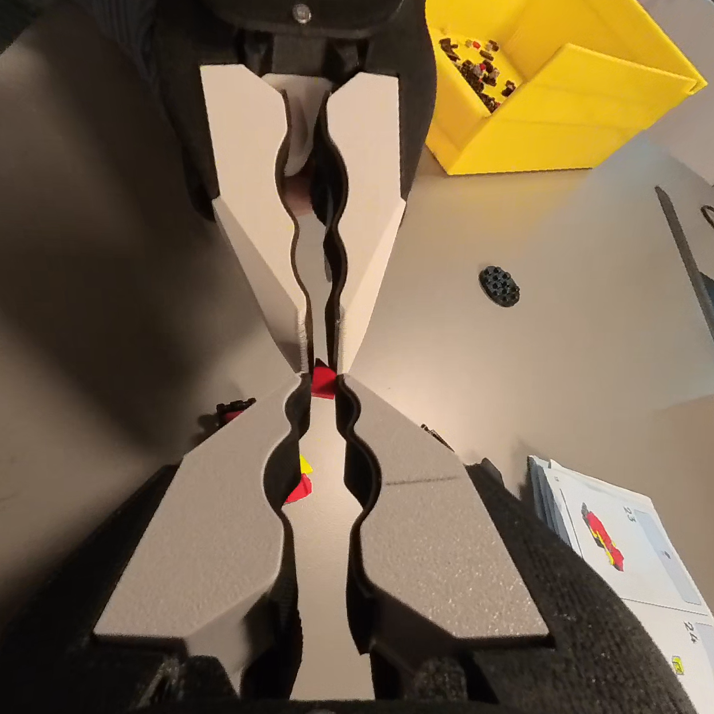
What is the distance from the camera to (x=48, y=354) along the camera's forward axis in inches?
6.33

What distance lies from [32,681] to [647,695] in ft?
0.26

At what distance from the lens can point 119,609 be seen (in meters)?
0.06

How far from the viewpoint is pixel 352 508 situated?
0.19 meters

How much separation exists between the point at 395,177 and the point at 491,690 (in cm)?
14.8

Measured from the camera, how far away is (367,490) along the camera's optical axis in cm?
10.1

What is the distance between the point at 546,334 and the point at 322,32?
242 mm

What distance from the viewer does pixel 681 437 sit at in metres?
0.35

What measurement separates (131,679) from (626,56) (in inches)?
24.89

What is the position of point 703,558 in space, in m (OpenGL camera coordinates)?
(0.216, -0.132, -0.292)

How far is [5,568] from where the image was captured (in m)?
0.12

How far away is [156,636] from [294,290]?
10.8 centimetres

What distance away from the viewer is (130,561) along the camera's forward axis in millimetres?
68

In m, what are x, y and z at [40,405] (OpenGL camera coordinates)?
(-0.110, -0.019, -0.150)

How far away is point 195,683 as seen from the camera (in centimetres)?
5.1

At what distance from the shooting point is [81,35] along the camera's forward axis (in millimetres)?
255

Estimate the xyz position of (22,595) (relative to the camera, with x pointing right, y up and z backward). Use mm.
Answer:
(-98, -71, -118)

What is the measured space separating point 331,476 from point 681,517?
25.1 centimetres
